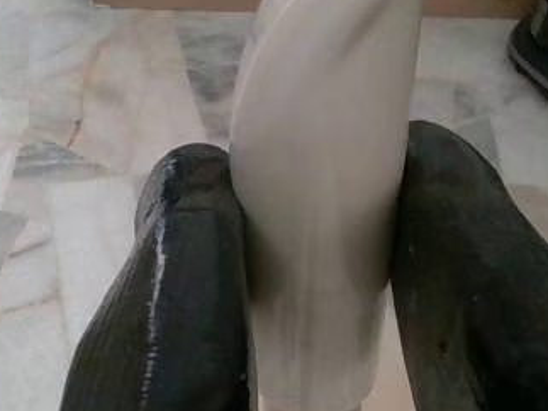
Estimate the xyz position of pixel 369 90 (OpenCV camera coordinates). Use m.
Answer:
(0.010, -0.012, 0.070)

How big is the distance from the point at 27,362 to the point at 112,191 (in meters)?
0.324

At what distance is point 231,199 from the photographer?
0.083m

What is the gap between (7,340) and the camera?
88.7 cm

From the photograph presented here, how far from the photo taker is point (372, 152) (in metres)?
0.076

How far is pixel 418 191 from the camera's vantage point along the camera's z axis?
0.082 meters

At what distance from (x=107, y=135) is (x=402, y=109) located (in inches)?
45.81

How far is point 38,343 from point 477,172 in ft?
2.909

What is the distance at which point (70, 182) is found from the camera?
1.102 m

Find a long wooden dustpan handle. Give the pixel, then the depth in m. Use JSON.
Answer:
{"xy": [328, 214], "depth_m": 0.080}

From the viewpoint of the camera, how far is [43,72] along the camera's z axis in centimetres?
130.8

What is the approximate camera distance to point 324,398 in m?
0.110

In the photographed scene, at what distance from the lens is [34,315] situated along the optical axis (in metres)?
0.917

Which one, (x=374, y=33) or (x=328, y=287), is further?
(x=328, y=287)

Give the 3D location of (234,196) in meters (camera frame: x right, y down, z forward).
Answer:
(-0.005, -0.001, 0.084)

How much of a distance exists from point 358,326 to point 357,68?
4.3 centimetres
